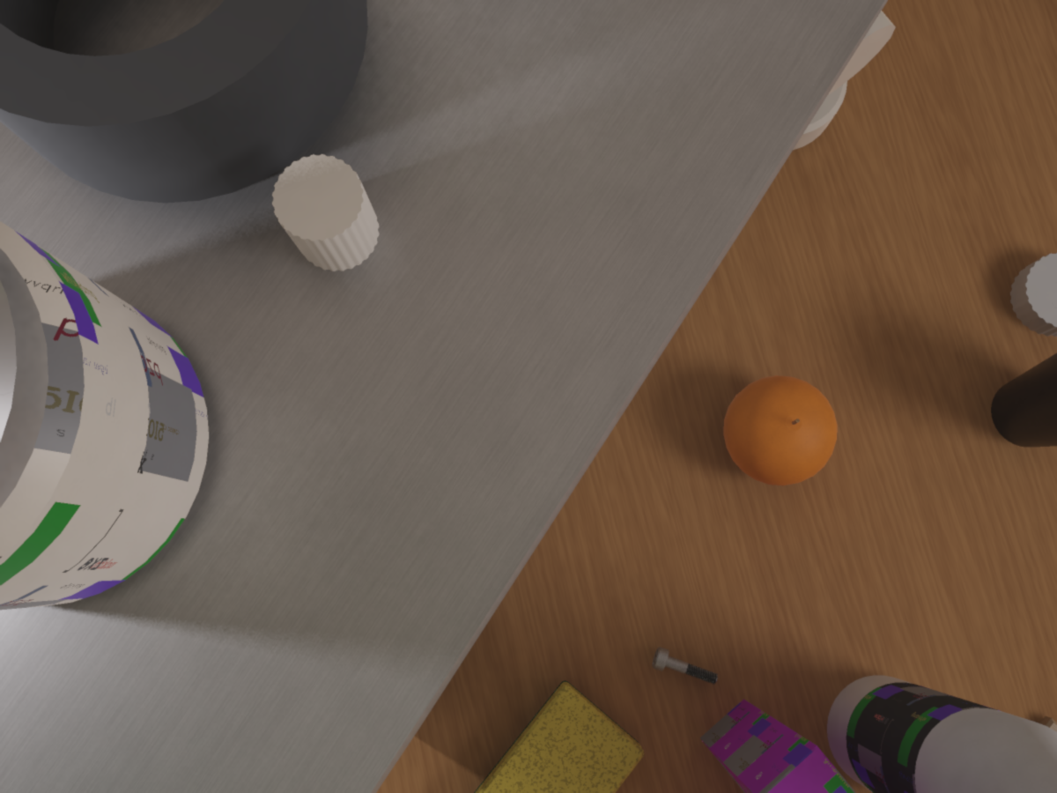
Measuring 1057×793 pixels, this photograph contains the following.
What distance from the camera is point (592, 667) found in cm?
65.4

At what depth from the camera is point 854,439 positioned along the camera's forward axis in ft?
2.238

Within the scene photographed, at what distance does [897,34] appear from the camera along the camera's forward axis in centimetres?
73.9

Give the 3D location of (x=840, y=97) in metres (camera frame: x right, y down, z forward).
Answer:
(0.232, -0.222, 0.693)

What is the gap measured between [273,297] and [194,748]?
0.402 feet

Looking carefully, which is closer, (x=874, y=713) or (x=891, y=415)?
(x=874, y=713)

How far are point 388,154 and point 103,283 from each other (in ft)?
0.292

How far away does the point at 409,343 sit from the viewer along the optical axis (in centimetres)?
26.2

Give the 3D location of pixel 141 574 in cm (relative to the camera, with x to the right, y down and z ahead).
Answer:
(-10.4, 4.8, 25.1)

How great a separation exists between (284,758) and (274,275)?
131 millimetres

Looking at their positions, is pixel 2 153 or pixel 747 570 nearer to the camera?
pixel 2 153

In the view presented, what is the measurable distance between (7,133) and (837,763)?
0.615 meters

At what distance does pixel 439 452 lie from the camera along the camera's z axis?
25.6 cm

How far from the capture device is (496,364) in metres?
0.261

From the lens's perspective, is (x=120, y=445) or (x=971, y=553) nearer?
(x=120, y=445)

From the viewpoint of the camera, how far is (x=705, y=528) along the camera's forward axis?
671mm

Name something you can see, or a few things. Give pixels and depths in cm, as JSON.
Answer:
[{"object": "bolt", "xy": [681, 666], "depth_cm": 64.3}]

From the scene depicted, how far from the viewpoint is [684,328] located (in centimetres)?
69.7
